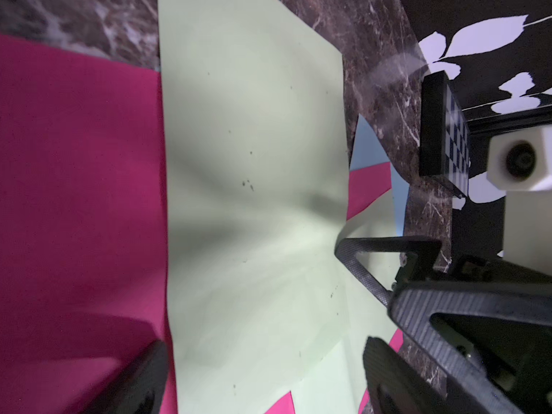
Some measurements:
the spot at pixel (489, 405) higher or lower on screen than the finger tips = lower
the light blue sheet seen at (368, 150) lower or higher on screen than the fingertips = higher
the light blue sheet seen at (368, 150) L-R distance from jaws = right: 0.102 m
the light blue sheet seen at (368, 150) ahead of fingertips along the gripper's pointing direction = 0.172 m
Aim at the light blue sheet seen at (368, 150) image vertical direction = up
